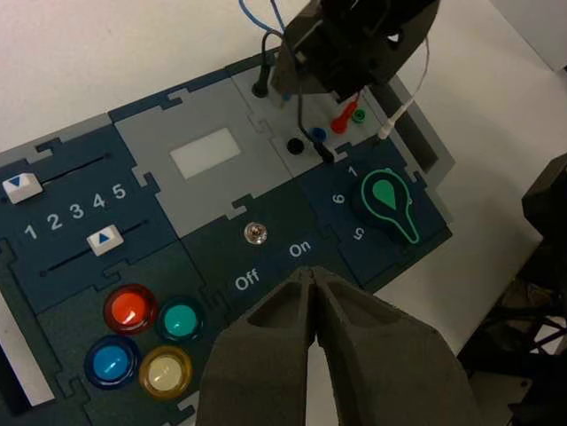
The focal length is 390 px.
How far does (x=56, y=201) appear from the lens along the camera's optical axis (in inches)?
10.07

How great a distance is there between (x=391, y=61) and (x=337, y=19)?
3.8 centimetres

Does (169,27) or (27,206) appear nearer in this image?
(27,206)

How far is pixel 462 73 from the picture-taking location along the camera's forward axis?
1.572ft

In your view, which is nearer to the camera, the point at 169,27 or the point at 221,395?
the point at 221,395

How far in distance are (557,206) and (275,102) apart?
27.0cm

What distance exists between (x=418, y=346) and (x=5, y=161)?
0.932 ft

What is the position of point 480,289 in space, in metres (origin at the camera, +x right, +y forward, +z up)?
(0.206, 0.397, -0.080)

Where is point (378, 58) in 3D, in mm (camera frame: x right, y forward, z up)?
(54, 216, 87)

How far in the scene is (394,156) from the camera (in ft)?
1.083

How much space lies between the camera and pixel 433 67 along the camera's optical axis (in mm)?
470

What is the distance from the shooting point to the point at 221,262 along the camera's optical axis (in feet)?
0.894

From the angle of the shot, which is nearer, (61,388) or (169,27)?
(61,388)

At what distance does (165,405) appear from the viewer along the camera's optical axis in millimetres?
240

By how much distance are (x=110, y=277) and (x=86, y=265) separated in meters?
0.017

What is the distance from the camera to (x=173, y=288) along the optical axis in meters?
0.259

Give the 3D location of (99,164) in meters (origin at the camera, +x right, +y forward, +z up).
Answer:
(-0.129, 0.270, 0.034)

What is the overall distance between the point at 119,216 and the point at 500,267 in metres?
0.382

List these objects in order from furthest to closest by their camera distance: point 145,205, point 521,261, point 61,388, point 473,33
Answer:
point 473,33 → point 521,261 → point 145,205 → point 61,388

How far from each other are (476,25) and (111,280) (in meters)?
0.542

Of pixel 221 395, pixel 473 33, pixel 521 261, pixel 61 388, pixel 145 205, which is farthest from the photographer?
pixel 473 33

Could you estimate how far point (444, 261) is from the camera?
15.58 inches

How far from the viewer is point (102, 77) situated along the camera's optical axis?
1.194ft
